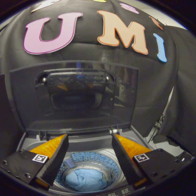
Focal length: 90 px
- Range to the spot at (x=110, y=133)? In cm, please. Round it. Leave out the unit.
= 25
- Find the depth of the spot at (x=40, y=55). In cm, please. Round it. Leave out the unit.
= 30
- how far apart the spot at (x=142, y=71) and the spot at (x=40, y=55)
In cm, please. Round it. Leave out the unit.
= 54
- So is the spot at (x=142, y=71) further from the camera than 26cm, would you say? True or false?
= True
